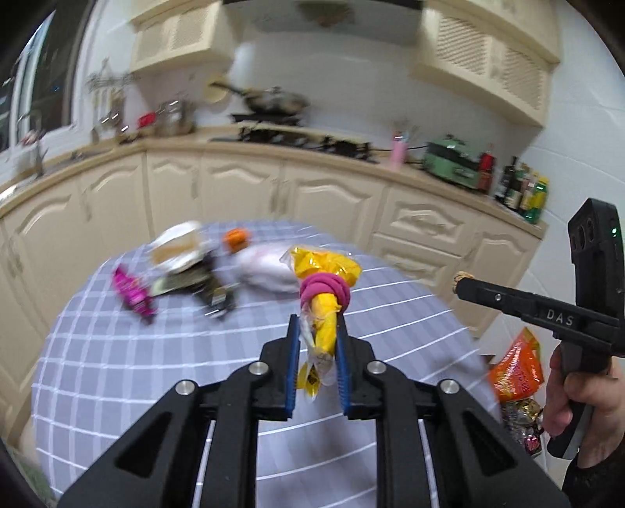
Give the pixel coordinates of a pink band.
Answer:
[323, 291]

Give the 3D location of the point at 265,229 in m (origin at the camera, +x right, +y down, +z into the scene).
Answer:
(-0.091, -0.059, 0.443)

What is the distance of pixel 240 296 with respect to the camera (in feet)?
0.95

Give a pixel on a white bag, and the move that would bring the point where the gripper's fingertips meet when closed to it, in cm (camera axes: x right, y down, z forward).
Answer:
(176, 250), offset (-16.4, -4.7, 12.3)

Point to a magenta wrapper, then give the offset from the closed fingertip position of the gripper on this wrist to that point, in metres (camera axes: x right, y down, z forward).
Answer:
(133,293), offset (-0.205, 0.002, 0.084)

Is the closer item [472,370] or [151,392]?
[151,392]

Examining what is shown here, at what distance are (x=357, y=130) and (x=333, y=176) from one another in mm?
606

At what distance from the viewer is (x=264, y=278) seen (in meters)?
0.29

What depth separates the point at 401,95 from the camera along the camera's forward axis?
1062 millimetres

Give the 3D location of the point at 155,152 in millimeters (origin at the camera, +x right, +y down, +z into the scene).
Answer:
(-813, -555, 943)

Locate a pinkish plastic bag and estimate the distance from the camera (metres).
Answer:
(266,268), 0.284 metres

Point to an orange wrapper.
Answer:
(516, 371)

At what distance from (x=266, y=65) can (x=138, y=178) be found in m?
1.02

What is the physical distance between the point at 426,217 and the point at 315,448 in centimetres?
90.1

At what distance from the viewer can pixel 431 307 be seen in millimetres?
322

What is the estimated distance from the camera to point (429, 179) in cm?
87.6

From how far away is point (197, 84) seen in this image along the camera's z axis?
3.955ft

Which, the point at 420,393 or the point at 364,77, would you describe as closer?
the point at 420,393

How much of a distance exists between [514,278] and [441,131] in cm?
90.7

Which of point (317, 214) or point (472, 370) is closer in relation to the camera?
point (472, 370)

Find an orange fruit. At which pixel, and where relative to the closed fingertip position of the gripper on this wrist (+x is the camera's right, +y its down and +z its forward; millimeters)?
[235,238], offset (-116, -68, 211)

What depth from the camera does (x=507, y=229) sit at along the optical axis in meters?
0.79

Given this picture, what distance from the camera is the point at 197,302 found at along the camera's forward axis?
26.5cm
